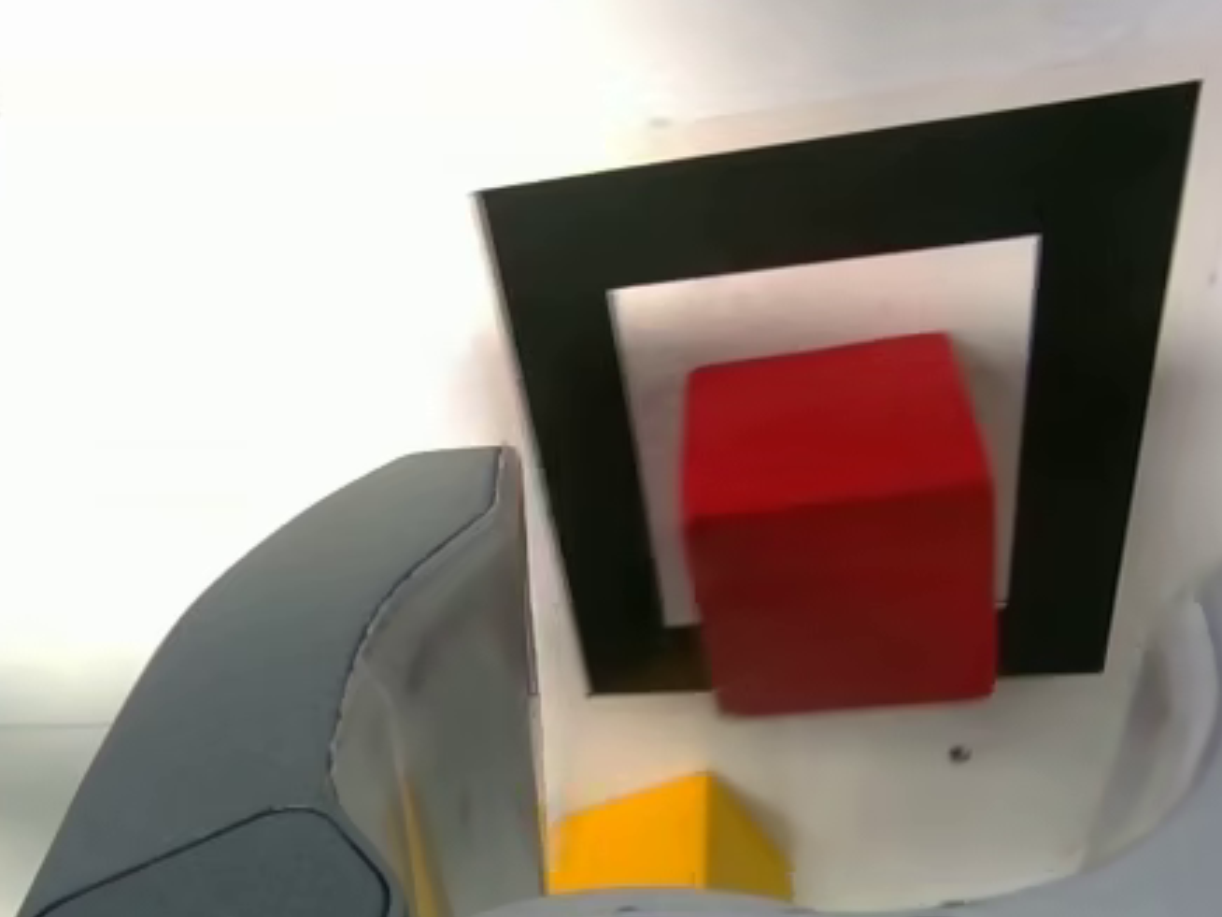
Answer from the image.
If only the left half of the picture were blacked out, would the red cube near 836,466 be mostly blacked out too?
No.
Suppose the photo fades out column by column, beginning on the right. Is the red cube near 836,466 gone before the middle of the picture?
Yes.
